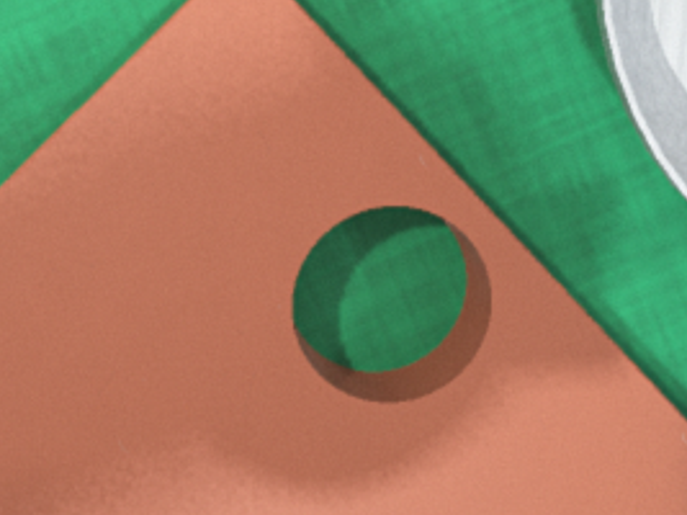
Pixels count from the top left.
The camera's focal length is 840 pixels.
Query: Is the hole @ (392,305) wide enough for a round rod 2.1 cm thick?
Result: yes
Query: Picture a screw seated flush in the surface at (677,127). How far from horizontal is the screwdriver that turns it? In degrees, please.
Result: 45
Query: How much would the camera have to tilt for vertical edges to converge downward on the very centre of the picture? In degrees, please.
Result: 14
